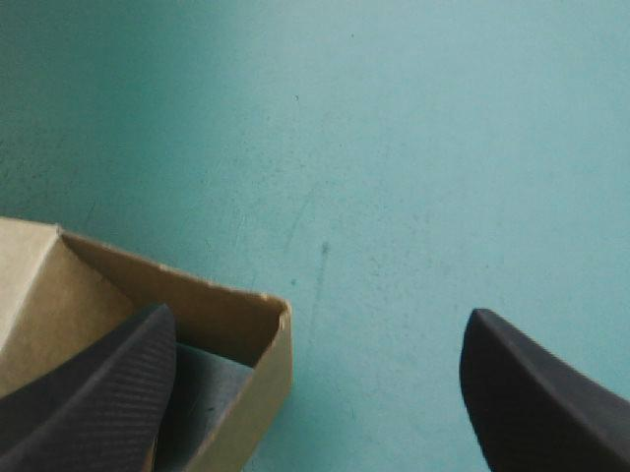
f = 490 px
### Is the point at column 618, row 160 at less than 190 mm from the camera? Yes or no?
no

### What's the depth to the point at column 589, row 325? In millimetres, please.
approximately 387 mm

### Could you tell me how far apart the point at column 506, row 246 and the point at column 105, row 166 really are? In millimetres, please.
approximately 343 mm

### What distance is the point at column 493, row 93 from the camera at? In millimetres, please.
approximately 459 mm

